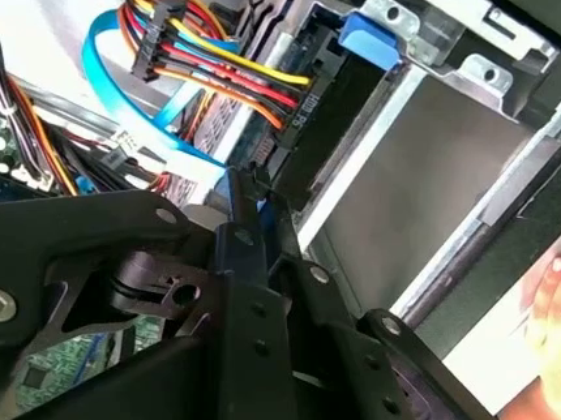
Measure the blue block near 363,37 for me, longest side. Measure in centimetres. Answer: 1.8
What's the distance to the blue block near 363,37 from the camera position (centimetres)? Answer: 14.0
